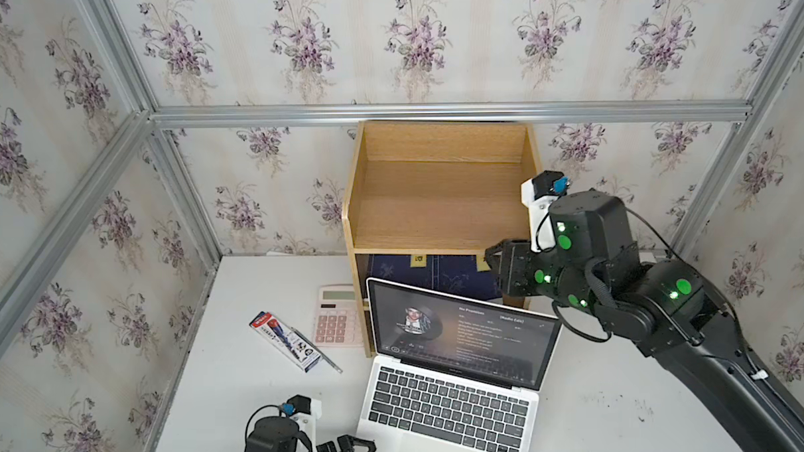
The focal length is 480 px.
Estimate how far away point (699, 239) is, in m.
1.198
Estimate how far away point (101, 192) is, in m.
0.791
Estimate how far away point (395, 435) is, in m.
0.871
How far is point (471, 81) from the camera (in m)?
0.950
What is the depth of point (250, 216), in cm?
119.0
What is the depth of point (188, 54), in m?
0.896
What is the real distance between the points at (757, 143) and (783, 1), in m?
0.253
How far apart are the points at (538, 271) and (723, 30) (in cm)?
69.2
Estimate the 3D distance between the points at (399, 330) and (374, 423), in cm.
18.5
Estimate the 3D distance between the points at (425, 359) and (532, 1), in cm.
66.1
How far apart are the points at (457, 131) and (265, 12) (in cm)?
39.3
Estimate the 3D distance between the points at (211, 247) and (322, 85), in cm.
51.6
